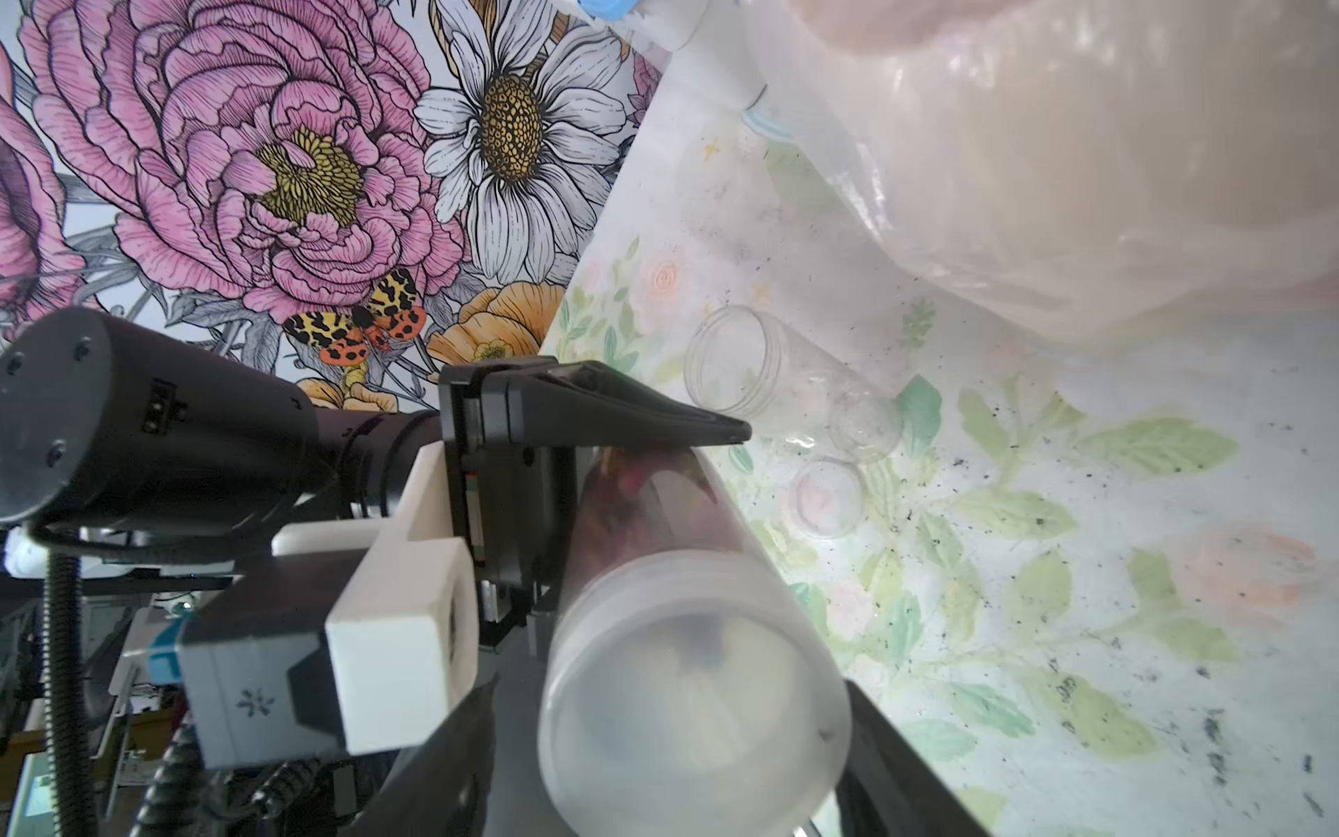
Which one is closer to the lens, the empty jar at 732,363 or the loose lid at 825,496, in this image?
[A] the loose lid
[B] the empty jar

[B] the empty jar

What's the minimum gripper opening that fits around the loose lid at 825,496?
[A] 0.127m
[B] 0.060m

[B] 0.060m

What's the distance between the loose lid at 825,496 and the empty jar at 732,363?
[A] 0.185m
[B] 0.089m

[A] 0.185m

